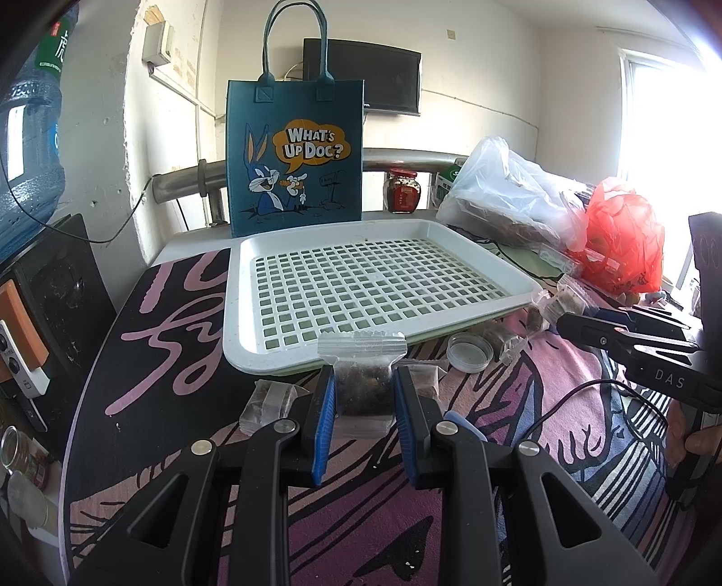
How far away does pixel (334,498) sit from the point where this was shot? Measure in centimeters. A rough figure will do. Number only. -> 13
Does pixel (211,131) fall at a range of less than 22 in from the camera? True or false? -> False.
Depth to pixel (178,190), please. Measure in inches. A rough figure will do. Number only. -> 17
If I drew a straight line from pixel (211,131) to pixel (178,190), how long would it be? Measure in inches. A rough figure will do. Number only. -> 37
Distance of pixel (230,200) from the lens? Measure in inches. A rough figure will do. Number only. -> 17
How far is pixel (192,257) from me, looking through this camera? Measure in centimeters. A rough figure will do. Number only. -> 36
